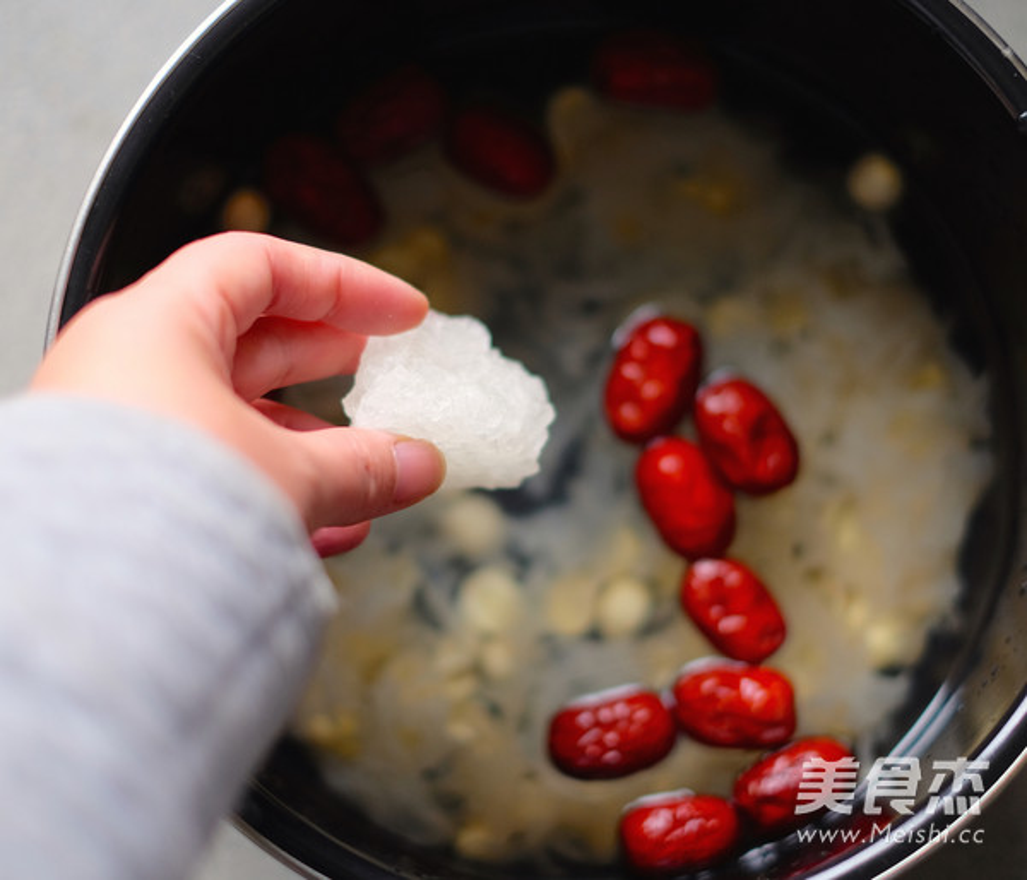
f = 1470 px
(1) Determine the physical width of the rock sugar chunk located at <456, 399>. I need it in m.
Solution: I'd estimate 0.037 meters.
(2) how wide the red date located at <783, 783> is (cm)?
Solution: I'd say 1.9 centimeters.
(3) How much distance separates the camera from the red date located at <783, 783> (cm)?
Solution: The depth is 36.8 centimeters.
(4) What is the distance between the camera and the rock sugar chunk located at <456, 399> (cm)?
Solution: 33.3 centimeters or so.
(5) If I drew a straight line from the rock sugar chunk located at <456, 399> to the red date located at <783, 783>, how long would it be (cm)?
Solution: approx 13.0 centimeters
